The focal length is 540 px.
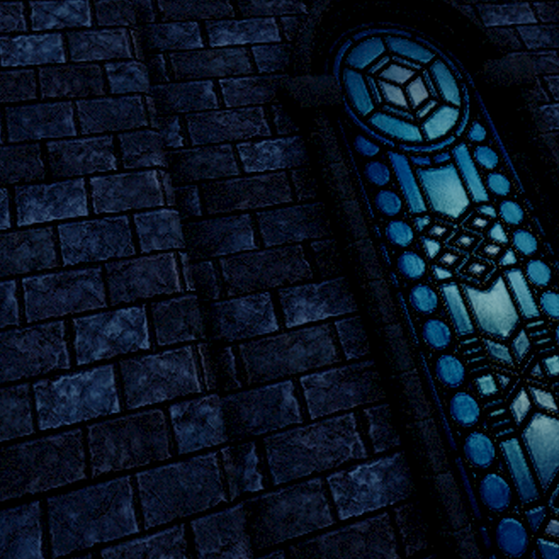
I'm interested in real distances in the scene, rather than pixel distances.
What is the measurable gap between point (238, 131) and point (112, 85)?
65 centimetres

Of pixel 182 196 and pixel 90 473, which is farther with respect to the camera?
pixel 182 196

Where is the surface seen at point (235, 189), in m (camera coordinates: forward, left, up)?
(2.53, 0.22, 0.44)

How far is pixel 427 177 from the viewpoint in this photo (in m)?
2.87

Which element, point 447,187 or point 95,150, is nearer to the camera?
point 95,150

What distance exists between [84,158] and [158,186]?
327 millimetres

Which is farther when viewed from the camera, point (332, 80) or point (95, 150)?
point (332, 80)

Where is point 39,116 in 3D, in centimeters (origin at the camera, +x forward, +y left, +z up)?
(214, 101, 69)

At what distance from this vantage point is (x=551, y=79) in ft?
10.8

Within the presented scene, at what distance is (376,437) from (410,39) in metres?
2.22

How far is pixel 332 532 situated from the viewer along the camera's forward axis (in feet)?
7.41

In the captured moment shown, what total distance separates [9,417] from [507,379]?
2.11 m

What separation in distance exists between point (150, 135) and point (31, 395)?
3.67ft

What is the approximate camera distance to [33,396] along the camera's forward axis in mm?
1885

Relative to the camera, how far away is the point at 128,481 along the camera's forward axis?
6.25ft

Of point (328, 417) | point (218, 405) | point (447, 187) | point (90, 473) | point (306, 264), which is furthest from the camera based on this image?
point (447, 187)

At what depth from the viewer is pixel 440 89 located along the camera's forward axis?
307 centimetres

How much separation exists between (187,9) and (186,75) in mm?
437

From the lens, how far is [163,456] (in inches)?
77.0

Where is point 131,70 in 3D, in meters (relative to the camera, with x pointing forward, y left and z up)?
(2.31, 0.67, 0.95)

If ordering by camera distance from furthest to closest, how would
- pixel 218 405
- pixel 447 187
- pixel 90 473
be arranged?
pixel 447 187, pixel 218 405, pixel 90 473

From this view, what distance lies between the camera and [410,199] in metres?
2.80

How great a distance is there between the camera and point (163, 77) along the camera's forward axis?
8.48 ft
